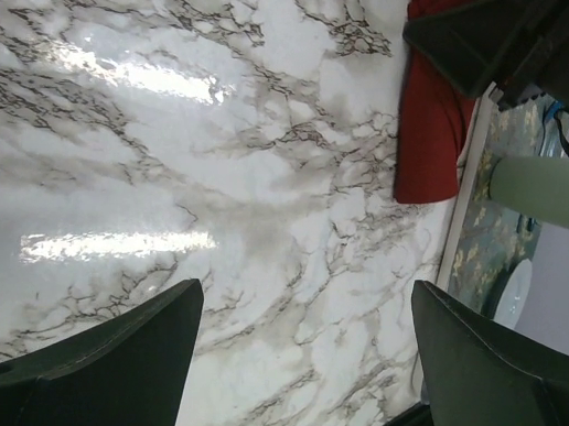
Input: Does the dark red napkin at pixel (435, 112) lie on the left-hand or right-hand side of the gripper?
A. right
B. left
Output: A
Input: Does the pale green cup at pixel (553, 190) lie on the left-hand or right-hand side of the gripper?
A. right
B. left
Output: A
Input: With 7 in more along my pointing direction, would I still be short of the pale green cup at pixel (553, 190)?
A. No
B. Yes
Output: B
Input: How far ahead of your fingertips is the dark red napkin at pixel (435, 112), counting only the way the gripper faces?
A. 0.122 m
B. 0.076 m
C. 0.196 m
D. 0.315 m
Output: C
